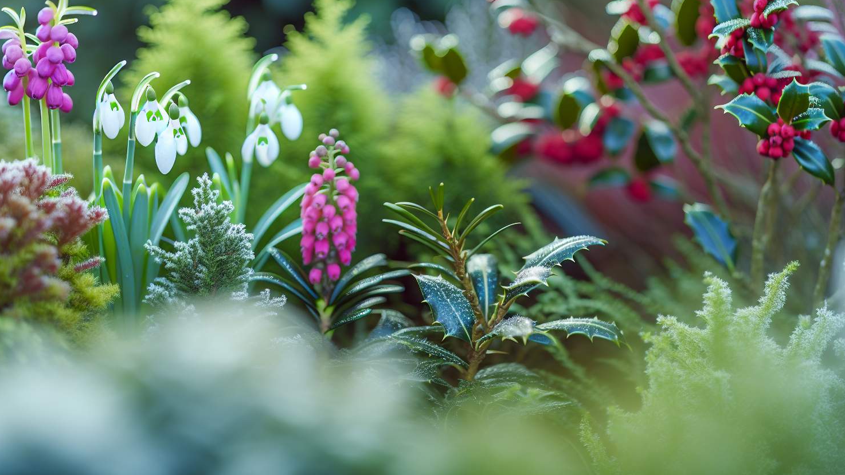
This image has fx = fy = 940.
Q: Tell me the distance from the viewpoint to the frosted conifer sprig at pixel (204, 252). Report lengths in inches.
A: ~19.3 in.
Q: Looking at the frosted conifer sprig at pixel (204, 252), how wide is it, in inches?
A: ~2.3 in.
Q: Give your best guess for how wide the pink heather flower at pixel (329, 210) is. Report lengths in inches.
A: ~1.2 in.
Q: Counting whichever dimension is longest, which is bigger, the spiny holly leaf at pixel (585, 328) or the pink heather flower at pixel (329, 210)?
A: The pink heather flower.
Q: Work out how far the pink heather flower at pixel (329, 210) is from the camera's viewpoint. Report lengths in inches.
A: ~19.9 in.
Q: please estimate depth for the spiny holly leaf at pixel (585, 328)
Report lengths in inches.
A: ~18.6 in.
